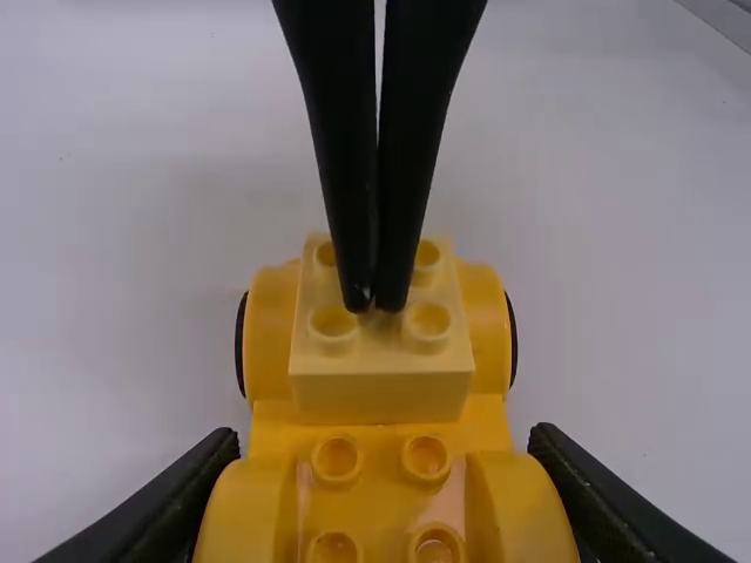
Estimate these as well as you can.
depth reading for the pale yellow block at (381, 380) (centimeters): 7.8
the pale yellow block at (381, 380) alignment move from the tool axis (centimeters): 0.1 left, 2.4 up
